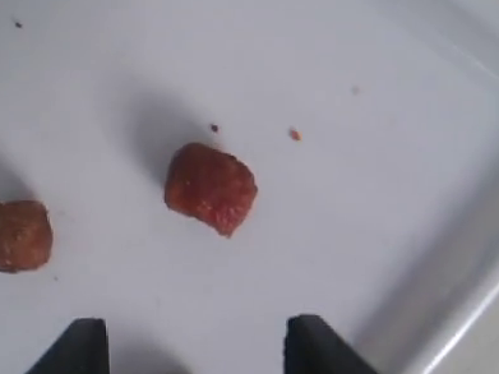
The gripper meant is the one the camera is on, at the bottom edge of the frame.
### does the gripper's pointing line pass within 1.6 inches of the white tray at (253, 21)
No.

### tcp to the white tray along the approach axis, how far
3.6 inches.

